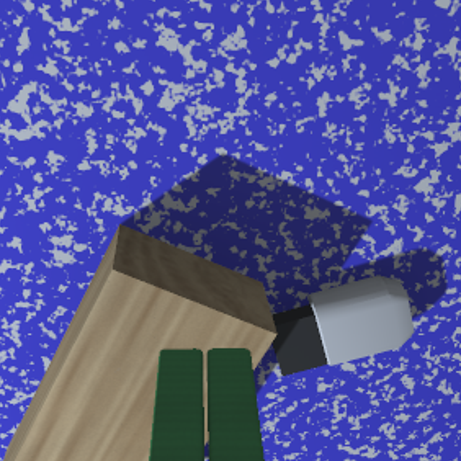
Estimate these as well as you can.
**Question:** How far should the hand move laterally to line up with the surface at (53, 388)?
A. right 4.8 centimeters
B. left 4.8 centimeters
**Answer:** B. left 4.8 centimeters

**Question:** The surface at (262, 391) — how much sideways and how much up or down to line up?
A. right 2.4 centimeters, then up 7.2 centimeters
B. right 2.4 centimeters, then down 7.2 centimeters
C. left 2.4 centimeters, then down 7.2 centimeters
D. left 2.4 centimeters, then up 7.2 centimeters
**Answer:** B. right 2.4 centimeters, then down 7.2 centimeters

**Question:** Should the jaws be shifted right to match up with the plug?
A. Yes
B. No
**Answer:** A. Yes

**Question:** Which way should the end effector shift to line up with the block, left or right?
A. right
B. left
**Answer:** B. left

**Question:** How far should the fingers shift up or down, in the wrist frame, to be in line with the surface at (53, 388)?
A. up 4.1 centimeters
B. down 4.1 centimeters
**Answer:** B. down 4.1 centimeters

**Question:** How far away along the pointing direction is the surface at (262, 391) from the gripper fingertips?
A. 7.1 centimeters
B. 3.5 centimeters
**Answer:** A. 7.1 centimeters

